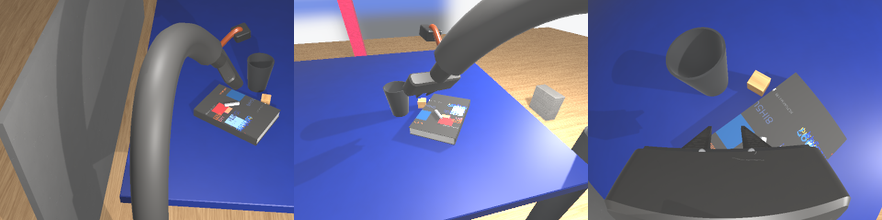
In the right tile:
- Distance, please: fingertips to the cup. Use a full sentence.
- The cup lies roughly 5.5 inches from the fingertips.
